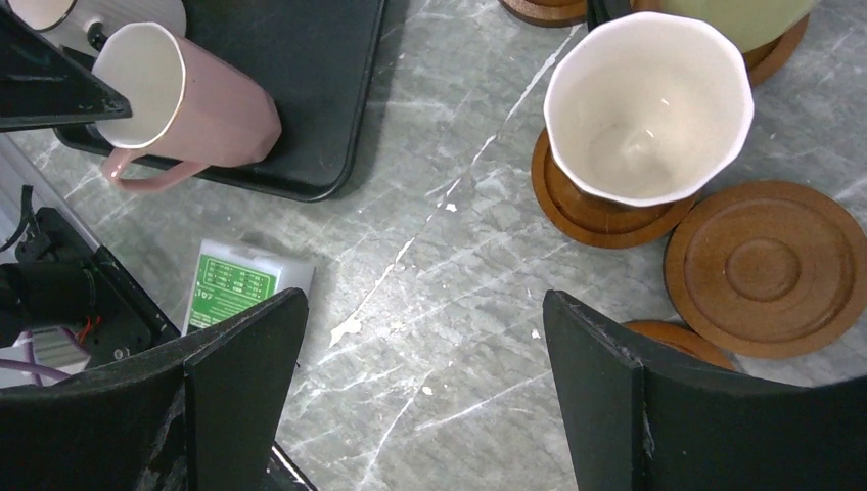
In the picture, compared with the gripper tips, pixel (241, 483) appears lower.
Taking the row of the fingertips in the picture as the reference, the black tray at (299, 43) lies above it.
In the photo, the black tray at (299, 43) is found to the left of the gripper.
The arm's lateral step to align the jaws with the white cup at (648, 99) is 12.1 centimeters right.
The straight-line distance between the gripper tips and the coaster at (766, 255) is 24.3 centimeters.
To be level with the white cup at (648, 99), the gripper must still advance 14.0 centimeters.
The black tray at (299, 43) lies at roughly 38.0 centimeters from the camera.
